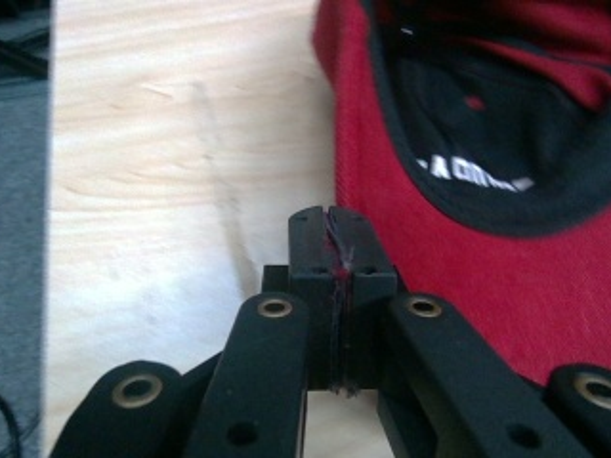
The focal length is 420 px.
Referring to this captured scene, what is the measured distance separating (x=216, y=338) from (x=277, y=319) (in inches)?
3.75

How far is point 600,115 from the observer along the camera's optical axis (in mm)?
214

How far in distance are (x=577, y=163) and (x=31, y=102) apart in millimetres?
1248

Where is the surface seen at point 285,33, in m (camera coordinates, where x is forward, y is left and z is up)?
(0.261, 0.013, 0.124)

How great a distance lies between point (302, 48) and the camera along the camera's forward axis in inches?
9.98

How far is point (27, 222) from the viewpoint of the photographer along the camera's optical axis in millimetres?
880

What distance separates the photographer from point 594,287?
0.176 m

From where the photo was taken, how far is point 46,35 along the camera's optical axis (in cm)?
114.2

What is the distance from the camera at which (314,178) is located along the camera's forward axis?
201 mm

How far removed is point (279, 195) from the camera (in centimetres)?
19.5

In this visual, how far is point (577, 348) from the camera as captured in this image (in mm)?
161

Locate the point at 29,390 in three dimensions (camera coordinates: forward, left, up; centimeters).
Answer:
(72.6, 50.3, -29.4)

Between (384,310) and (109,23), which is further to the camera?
(109,23)

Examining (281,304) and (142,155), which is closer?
(281,304)

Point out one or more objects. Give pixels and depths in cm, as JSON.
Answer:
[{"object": "cap", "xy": [552, 237], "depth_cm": 18.6}]

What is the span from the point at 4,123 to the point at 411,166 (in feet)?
3.881

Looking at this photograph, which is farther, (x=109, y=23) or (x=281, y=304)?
(x=109, y=23)

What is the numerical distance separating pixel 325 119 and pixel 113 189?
0.372 feet
